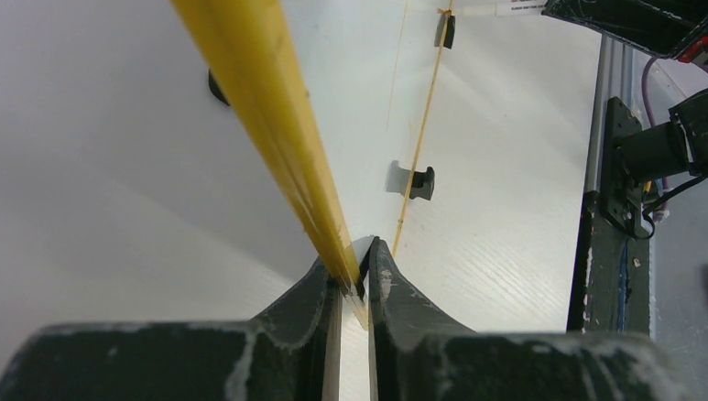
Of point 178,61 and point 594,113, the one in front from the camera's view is point 178,61.
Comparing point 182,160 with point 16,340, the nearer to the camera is point 16,340.
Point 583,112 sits 19.4 in from the camera.
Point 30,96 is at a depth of 7.7 in.
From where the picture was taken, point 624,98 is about 21.4 in away.
